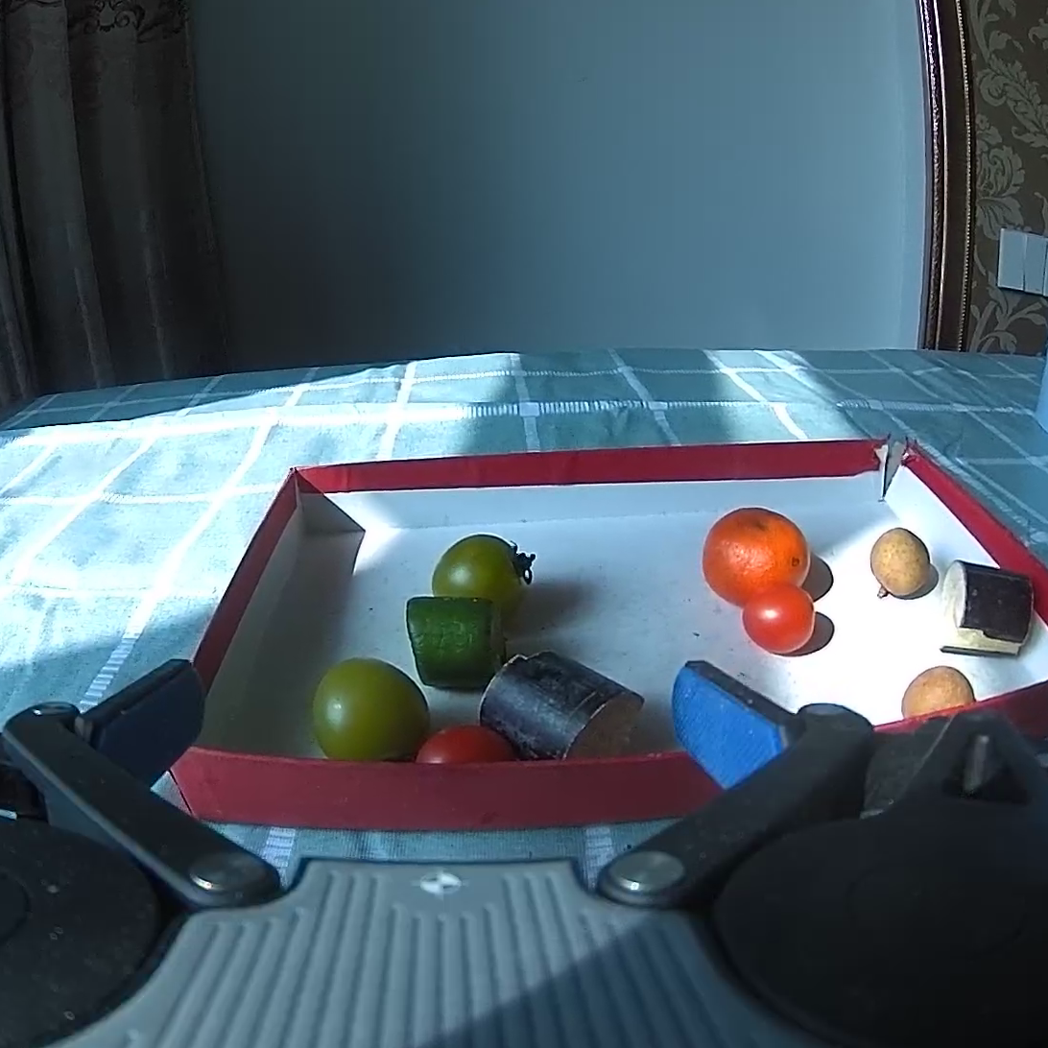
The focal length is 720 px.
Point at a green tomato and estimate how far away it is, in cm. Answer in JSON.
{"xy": [370, 708], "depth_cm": 19.6}
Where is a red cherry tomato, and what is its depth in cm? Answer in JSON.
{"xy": [781, 613], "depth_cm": 23.7}
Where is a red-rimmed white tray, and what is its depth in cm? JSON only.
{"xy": [349, 539], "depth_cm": 34.3}
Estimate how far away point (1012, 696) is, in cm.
15.8
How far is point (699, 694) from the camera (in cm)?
11.7
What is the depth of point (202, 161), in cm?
118.6
